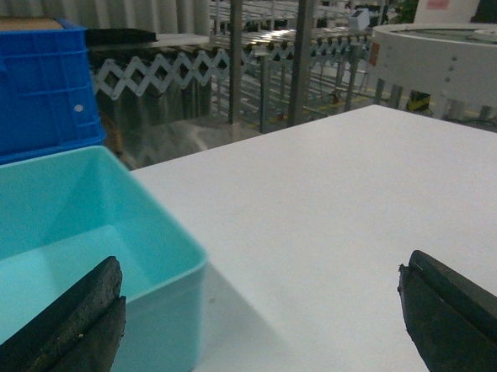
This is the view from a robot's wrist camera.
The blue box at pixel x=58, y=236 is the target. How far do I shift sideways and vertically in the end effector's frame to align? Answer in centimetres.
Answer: You'd move 21.7 cm to the left and 17.9 cm down.
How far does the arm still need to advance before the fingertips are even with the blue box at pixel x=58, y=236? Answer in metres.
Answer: Looks like 0.247 m.
